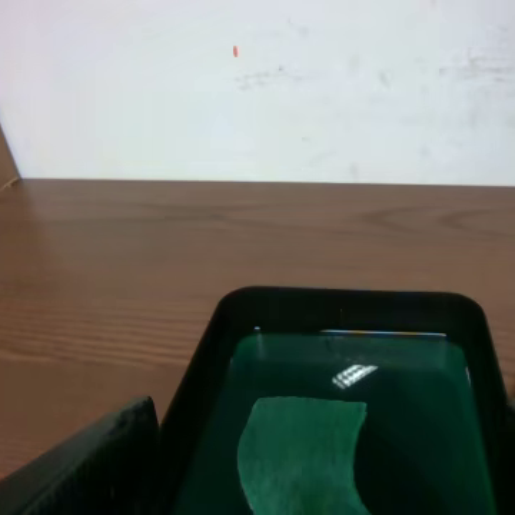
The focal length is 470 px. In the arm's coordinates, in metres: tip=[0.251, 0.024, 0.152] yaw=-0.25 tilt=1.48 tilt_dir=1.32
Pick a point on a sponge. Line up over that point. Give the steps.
Sponge: pixel (303, 451)
Spot straight below the gripper: below the image
Offset right in the image ≈ -0.016 m
Offset up in the image ≈ 0.090 m
Image right, in the arm's axes = (cos(yaw), sin(yaw)) = (cos(-0.25), sin(-0.25)) = (0.969, -0.247)
Image up, in the arm's axes = (-sin(yaw), cos(yaw)) = (0.247, 0.969)
Move = offset right × image right + offset up × image up = -0.016 × (0.969, -0.247) + 0.090 × (0.247, 0.969) = (0.007, 0.091) m
New position = tip + move = (0.251, 0.024) + (0.007, 0.091) = (0.258, 0.115) m
Distance to move = √(0.007² + 0.091²) = 0.091 m
Lined up to begin with (within 0.02 m)? 0.091 ≥ 0.02, so no
